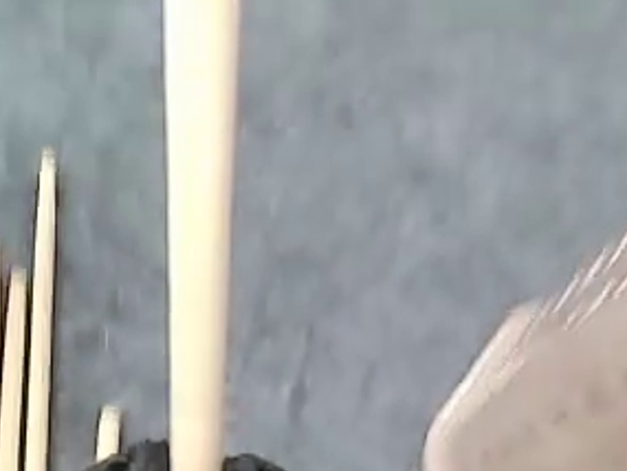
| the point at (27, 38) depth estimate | 12.2 inches |
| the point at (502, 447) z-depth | 9.5 inches |
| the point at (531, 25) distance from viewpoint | 13.6 inches |
